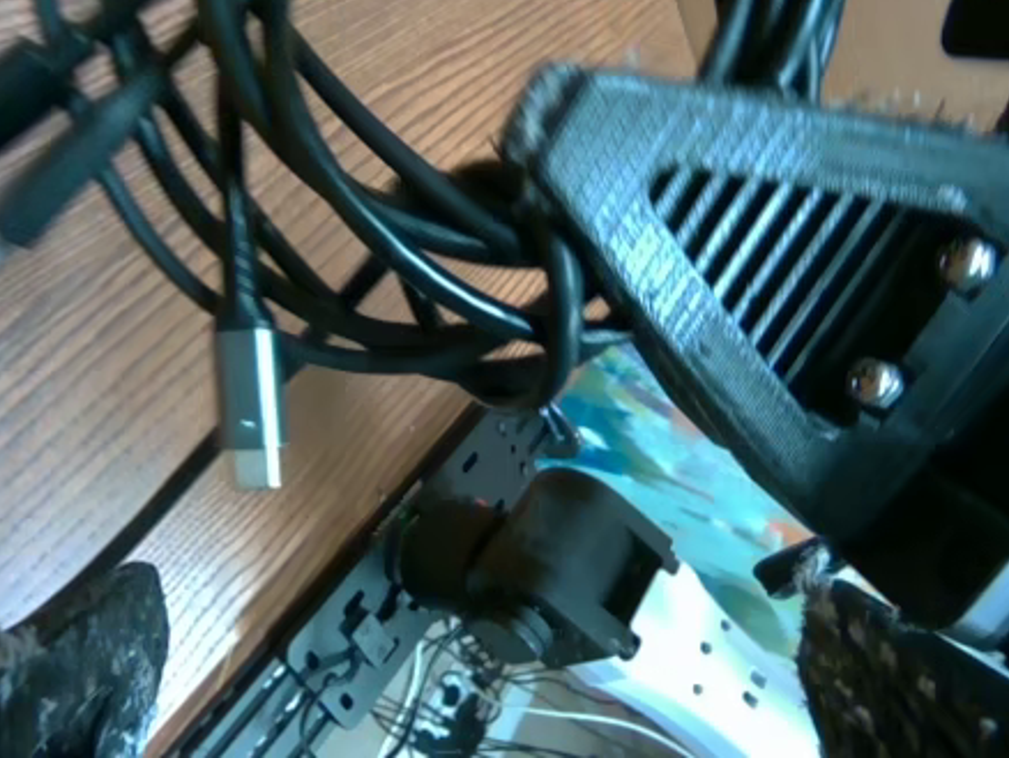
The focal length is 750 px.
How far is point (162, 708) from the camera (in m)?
0.36
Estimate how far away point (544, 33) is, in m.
0.58
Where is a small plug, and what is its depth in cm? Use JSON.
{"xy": [249, 381], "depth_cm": 12.6}
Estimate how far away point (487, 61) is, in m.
0.53
